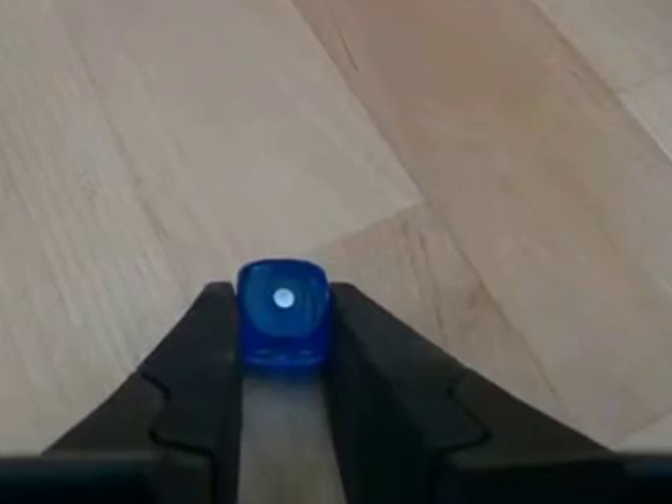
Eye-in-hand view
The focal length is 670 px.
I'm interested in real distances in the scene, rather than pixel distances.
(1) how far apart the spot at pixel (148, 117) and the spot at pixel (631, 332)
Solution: Approx. 84 millimeters.
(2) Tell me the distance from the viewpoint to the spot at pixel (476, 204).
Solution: Approx. 115 millimeters.
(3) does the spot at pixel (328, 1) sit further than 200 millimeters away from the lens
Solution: Nope.
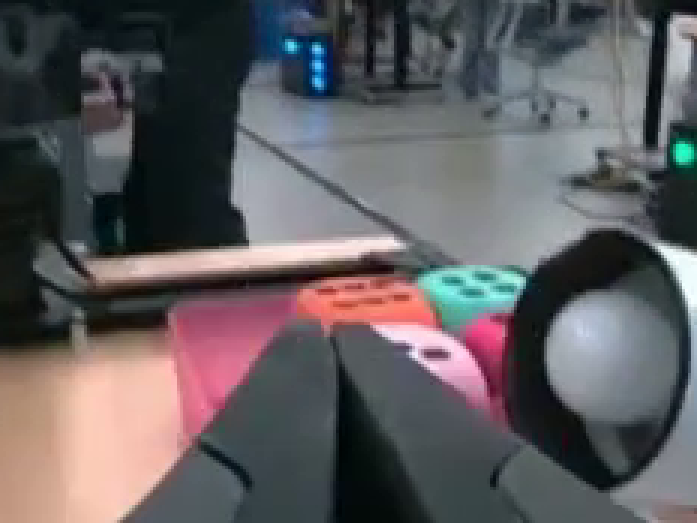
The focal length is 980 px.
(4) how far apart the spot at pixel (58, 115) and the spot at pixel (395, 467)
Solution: Approx. 520 millimeters.
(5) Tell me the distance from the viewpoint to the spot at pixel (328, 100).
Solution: Approx. 5983 millimeters.
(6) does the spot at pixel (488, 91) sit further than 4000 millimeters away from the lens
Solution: Yep.
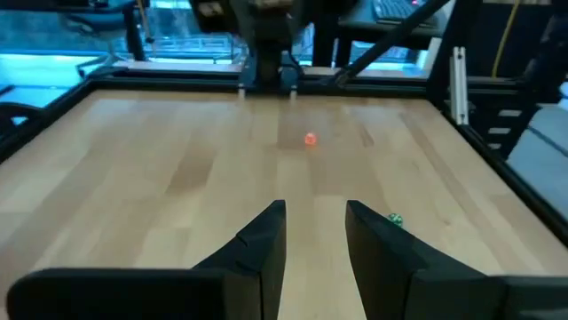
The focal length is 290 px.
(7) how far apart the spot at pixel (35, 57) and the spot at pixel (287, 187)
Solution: Approx. 3910 millimeters.
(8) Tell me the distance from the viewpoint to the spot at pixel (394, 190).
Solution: Approx. 396 millimeters.
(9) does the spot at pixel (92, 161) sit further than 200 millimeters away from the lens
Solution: Yep.
